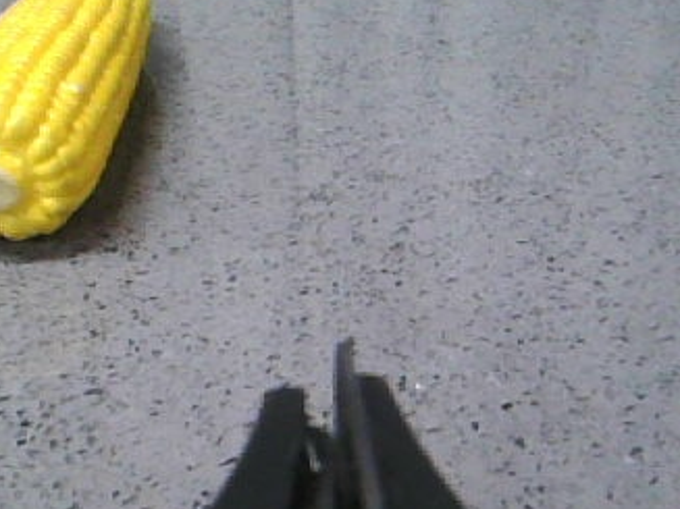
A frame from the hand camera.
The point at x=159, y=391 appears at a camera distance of 0.24 m.
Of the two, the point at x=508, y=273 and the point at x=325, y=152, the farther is the point at x=325, y=152.
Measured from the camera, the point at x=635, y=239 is 0.29 m away.
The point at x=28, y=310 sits 0.26 m from the camera.
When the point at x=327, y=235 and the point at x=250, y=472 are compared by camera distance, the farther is the point at x=327, y=235.
